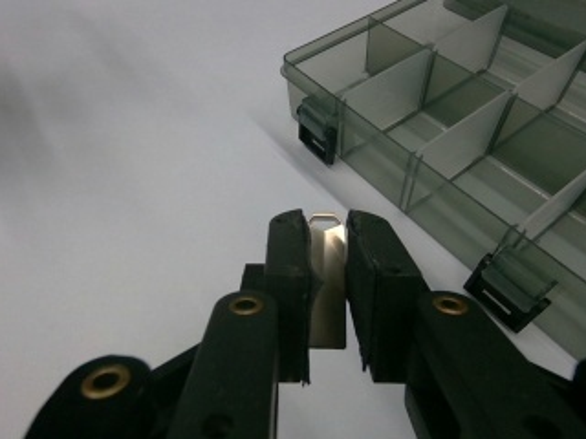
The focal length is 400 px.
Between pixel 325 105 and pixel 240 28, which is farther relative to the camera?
pixel 240 28

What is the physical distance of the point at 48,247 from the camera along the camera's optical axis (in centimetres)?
20.3

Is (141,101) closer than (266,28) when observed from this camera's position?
Yes

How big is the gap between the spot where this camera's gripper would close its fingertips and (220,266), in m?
0.090

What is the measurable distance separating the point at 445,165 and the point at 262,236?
0.095 metres

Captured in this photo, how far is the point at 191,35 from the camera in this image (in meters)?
0.312

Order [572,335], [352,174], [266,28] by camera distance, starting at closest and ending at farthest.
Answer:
1. [572,335]
2. [352,174]
3. [266,28]

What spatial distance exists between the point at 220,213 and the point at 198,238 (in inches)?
0.72

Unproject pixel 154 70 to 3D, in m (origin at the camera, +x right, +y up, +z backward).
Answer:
(-0.101, 0.109, -0.289)

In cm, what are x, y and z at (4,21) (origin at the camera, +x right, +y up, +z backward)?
(-25.5, 17.6, -34.9)

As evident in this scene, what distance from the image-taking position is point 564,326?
14.5cm

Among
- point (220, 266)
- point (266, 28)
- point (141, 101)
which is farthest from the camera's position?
point (266, 28)

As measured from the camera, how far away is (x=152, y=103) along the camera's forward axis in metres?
0.266

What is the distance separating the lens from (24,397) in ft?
0.527

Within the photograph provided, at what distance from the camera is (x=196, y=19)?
327 millimetres

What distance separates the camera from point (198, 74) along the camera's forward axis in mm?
282

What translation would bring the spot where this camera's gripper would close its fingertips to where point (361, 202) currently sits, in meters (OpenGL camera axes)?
(0.027, 0.015, -0.093)

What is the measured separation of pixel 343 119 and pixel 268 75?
0.341 feet

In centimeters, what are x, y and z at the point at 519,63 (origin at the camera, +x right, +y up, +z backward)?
(14.1, 9.7, -24.6)

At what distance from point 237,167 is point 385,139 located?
0.089m

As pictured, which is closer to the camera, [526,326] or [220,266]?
[526,326]

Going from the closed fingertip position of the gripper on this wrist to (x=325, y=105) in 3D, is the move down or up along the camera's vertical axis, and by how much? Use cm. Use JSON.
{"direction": "up", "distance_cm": 6.4}

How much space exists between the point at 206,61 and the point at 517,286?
9.80 inches

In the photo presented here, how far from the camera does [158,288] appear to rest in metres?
0.185

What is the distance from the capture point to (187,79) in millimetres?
279

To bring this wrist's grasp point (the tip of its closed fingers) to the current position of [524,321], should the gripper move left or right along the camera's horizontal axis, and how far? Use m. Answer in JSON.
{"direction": "right", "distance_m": 0.079}

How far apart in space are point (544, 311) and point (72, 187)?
24.0 centimetres
